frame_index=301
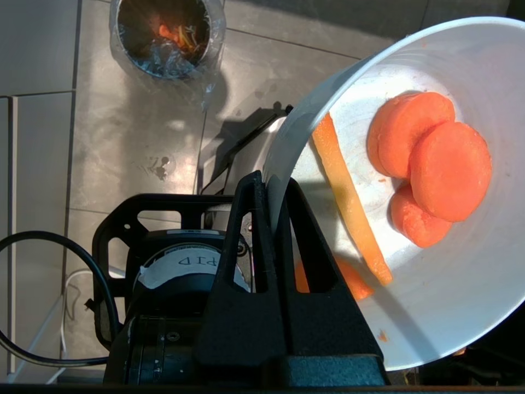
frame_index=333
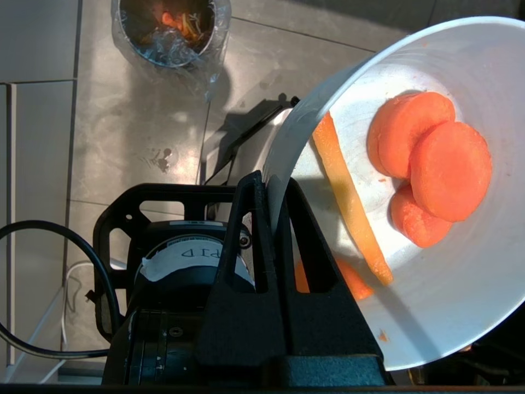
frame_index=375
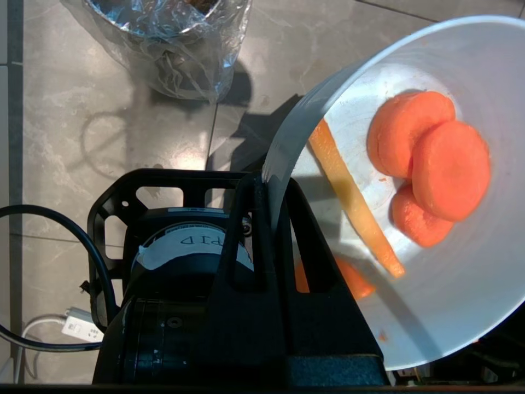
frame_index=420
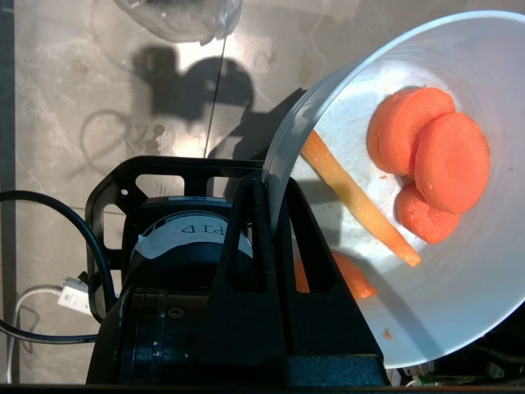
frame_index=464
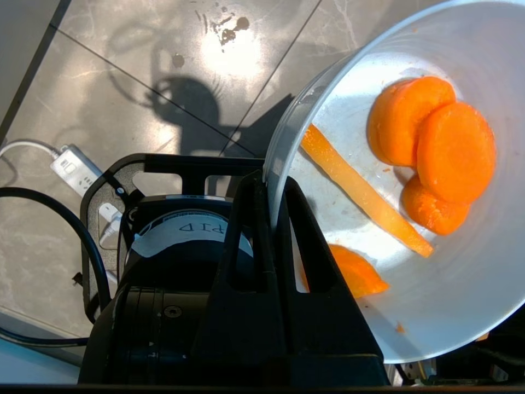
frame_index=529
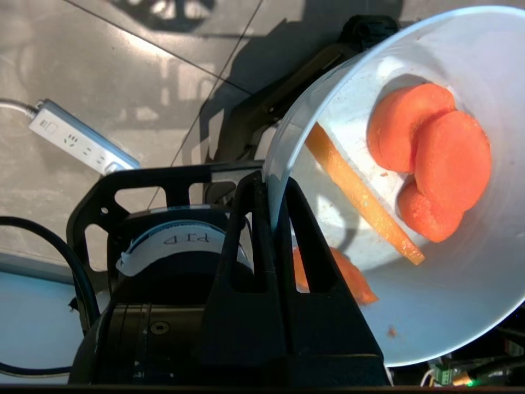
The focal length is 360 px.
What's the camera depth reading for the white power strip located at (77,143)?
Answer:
The range from the camera to the white power strip located at (77,143) is 62.8cm.
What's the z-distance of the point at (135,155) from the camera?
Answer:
The point at (135,155) is at a depth of 70.3cm.
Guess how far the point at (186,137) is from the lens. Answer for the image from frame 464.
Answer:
The range from the camera to the point at (186,137) is 69.2cm.
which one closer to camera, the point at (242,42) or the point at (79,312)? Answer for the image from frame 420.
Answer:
Of the point at (242,42) and the point at (79,312), nearest the camera position is the point at (242,42).
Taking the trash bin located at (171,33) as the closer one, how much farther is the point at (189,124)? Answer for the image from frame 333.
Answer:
The point at (189,124) is farther from the camera than the trash bin located at (171,33) by 30.4cm.
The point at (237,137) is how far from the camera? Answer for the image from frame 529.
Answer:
Seen from the camera, the point at (237,137) lies at a depth of 63.2cm.
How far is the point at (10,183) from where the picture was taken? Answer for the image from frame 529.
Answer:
Measured from the camera, the point at (10,183) is 67.7cm away.
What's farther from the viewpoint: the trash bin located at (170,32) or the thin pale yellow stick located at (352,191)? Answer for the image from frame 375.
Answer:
In terms of distance to the camera, between the trash bin located at (170,32) and the thin pale yellow stick located at (352,191) the larger belongs to the trash bin.
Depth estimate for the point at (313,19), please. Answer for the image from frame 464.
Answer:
The distance from the camera to the point at (313,19) comes out to 66.5cm.
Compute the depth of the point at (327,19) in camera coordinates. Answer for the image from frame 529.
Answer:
Along the camera's viewing axis, the point at (327,19) is 62.7cm out.
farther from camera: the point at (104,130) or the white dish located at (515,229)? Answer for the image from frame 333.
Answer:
Of the point at (104,130) and the white dish located at (515,229), the one with the larger depth is the point at (104,130).
